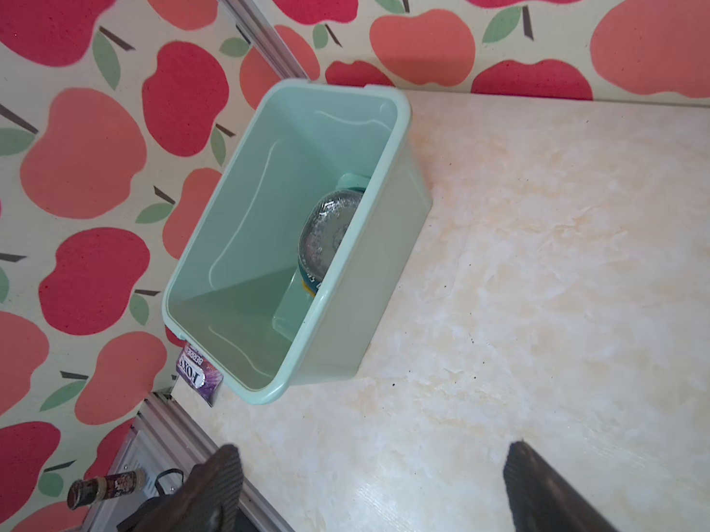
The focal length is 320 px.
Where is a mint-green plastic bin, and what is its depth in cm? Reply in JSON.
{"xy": [323, 139], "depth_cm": 53.4}
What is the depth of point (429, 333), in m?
0.468
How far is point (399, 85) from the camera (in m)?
0.628
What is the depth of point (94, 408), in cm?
62.3
